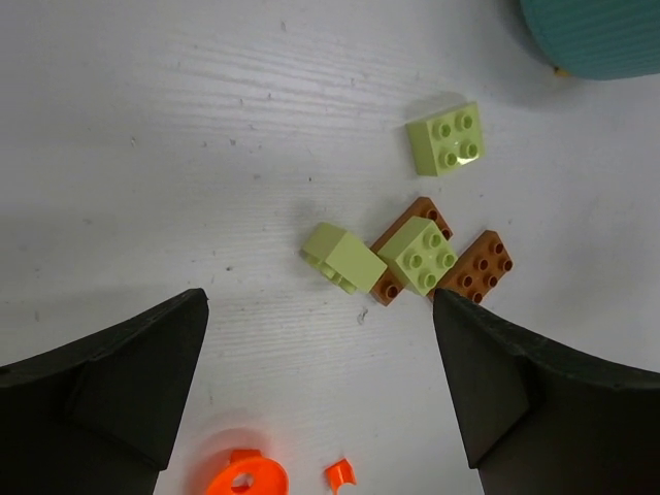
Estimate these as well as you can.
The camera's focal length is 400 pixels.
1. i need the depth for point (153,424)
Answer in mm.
106
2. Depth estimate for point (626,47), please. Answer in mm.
213
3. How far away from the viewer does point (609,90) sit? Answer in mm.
302
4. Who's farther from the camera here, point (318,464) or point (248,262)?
point (318,464)
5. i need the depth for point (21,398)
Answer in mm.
63
